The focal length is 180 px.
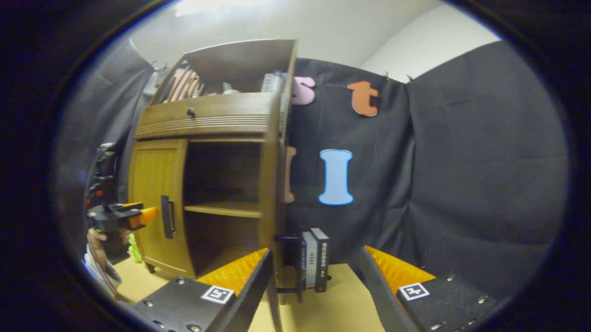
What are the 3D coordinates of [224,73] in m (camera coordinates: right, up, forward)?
(-0.380, 0.545, 0.705)

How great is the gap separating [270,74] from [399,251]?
49.29 inches

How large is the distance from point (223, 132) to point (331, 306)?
25.80 inches

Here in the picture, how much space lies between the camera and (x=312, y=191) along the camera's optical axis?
0.771m

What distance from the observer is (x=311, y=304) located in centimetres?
37.4

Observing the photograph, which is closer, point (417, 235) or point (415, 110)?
point (417, 235)

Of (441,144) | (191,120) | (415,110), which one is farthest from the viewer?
(415,110)

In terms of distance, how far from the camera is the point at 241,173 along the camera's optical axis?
709mm

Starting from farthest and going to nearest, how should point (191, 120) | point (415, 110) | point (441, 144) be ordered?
point (415, 110)
point (441, 144)
point (191, 120)

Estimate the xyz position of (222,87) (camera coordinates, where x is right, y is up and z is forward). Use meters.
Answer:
(-0.414, 0.496, 0.789)

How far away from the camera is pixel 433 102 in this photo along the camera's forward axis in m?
0.690

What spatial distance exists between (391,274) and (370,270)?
20 millimetres

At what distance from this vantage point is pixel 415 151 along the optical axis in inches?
31.24

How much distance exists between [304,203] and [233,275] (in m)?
0.681

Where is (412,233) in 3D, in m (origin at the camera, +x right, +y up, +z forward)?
(0.619, -0.403, 0.687)

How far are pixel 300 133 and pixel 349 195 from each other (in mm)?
415

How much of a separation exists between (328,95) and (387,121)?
0.379 metres

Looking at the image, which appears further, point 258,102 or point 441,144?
point 441,144

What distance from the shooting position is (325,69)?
90.5 cm

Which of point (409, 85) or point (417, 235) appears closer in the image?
point (417, 235)

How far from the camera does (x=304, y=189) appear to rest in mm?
771

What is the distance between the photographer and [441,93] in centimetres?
62.8

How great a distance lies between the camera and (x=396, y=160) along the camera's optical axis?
0.799 metres
